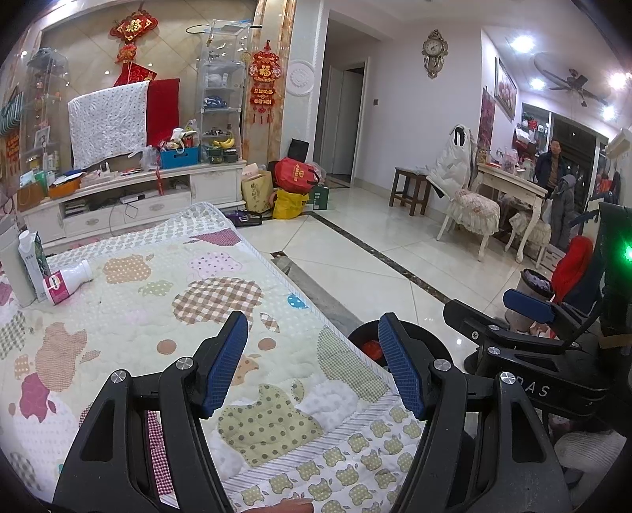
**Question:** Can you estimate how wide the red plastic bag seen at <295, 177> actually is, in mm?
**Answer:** 370 mm

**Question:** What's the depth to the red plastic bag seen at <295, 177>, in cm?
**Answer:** 187 cm

